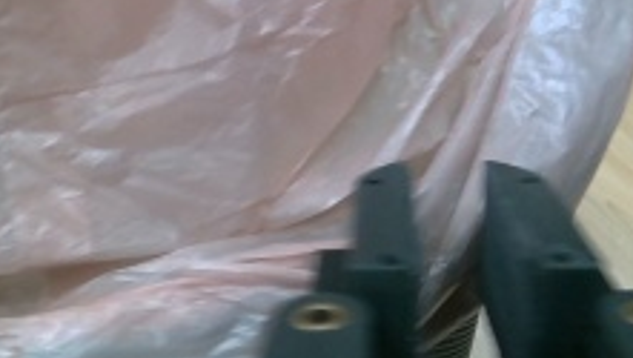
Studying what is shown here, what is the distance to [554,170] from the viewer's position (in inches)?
4.59

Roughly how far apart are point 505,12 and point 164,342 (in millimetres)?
117

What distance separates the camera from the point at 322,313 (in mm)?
71

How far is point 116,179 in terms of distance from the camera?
0.187 meters

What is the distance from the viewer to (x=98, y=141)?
0.190 meters

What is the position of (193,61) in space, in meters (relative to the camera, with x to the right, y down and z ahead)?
(-0.035, -0.035, 0.188)

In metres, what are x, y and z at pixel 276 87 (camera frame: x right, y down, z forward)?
(-0.011, -0.026, 0.182)

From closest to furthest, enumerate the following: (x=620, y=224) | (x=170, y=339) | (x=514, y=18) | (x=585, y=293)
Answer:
(x=585, y=293) < (x=170, y=339) < (x=514, y=18) < (x=620, y=224)

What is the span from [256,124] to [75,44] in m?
0.062

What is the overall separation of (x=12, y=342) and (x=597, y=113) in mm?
127

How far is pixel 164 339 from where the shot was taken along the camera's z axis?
126 mm

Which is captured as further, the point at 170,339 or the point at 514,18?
the point at 514,18

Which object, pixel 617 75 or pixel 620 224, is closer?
pixel 617 75

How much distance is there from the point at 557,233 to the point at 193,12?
0.143 meters

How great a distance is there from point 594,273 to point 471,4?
0.115 meters

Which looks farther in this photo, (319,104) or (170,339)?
(319,104)

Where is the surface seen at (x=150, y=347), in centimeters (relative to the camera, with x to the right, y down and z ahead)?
(-3.2, 3.3, 12.5)

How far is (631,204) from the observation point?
430 millimetres

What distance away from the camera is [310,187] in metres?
0.173

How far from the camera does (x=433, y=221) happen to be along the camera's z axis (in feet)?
0.384

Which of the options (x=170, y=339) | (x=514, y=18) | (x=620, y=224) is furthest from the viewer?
(x=620, y=224)

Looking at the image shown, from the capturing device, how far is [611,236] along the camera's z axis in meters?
0.416
